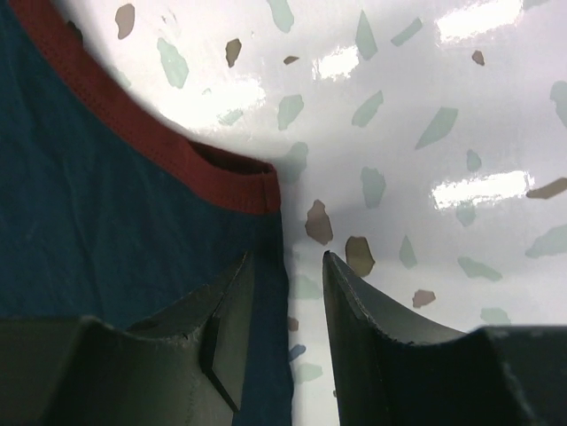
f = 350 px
depth at the point at (80, 139): 16.5cm
the point at (374, 311) vs the point at (163, 139) closest: the point at (374, 311)
the point at (303, 28) camera range: 12.6cm
estimated depth of the point at (445, 118): 12.5cm
the point at (89, 154) distance to camera: 16.7cm
